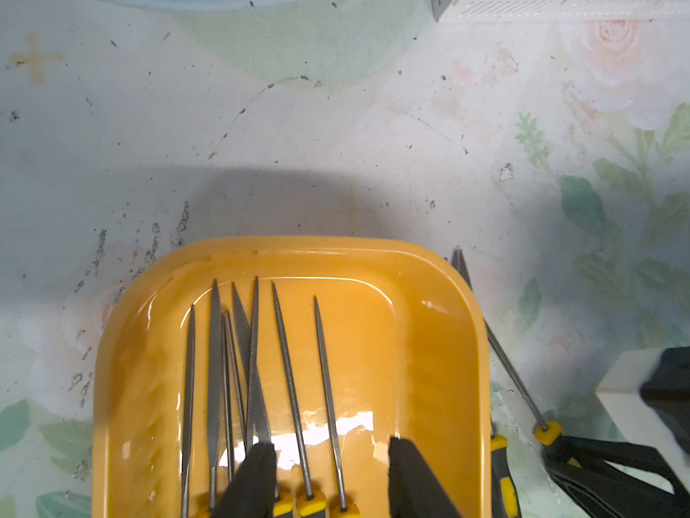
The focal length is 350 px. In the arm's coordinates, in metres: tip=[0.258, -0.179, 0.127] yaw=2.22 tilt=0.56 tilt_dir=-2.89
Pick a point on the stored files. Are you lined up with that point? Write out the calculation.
Stored files: at (291, 371)
Going straight down, the gripper lands at: (284, 346)
Error right in the image ~ 0.005 m
Error up in the image ~ -0.014 m
Image right, in the arm's axes = (cos(yaw), sin(yaw)) = (cos(2.22), sin(2.22)) = (-0.605, 0.797)
Image up, in the arm's axes = (-sin(yaw), cos(yaw)) = (-0.797, -0.605)
Move = error right * image right + error up * image up = 0.005 * (-0.605, 0.797) + (-0.014) * (-0.797, -0.605) = (0.008, 0.012) m
New position = tip + move = (0.258, -0.179) + (0.008, 0.012) = (0.266, -0.167) m
Length of the move = sqrt(0.008**2 + 0.012**2) = 0.014 m
Lined up (within 0.02 m)? 0.014 < 0.02, so yes
